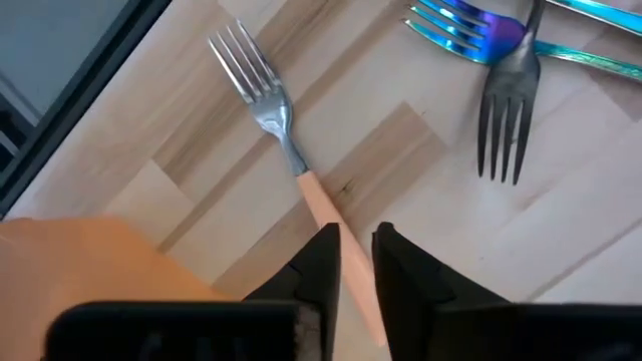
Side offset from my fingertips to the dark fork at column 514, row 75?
right 8.8 centimeters

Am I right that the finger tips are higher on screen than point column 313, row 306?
yes

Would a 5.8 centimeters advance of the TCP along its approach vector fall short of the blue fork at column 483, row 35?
yes

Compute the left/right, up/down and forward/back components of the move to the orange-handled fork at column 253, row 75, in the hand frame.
left 5.2 centimeters, then up 4.8 centimeters, then forward 10.4 centimeters

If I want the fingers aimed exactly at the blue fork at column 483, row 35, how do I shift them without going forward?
right 7.2 centimeters, then up 6.8 centimeters

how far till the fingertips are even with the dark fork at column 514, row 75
8.0 centimeters

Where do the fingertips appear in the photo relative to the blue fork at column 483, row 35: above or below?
below

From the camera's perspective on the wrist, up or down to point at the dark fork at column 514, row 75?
up

